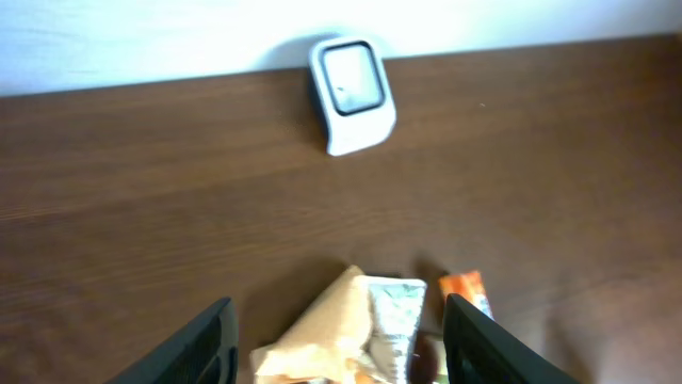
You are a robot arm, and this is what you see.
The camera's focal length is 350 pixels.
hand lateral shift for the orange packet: right by 145 millimeters
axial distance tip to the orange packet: 247 millimeters
